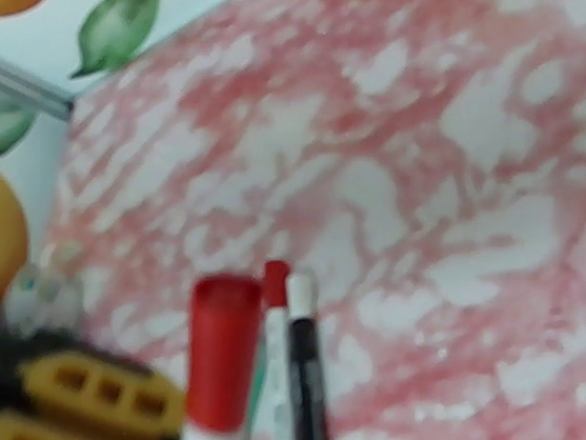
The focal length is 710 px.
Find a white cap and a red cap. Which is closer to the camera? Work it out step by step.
White cap: pixel (301, 288), depth ≈ 46.9 cm
Red cap: pixel (226, 303), depth ≈ 14.9 cm
Compare the depths: 14.9 < 46.9
Closer to the camera: red cap
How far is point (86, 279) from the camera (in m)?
0.72
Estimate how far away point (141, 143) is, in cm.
72.4
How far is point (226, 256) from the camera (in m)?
0.55
